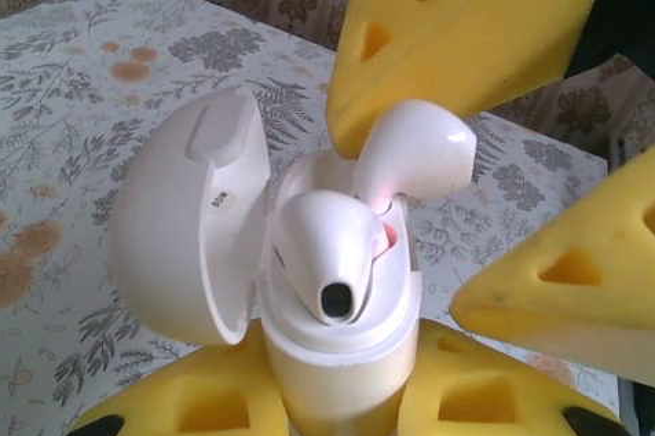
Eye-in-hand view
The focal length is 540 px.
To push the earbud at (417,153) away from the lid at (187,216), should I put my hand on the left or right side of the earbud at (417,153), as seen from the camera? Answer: Left.
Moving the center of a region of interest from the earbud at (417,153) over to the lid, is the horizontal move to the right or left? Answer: Left.
